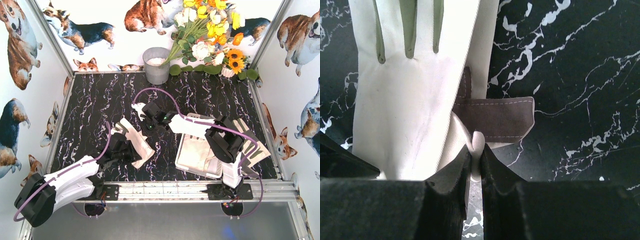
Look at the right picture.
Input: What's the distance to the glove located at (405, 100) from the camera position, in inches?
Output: I'd estimate 7.8 inches.
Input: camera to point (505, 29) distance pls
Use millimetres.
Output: Looks like 176 millimetres.
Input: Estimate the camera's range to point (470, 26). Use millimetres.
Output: It's roughly 143 millimetres from the lens.
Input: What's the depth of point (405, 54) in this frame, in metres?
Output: Somewhere near 0.193 metres.
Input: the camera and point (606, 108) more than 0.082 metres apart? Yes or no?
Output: Yes.
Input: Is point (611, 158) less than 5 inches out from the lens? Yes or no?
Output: No.
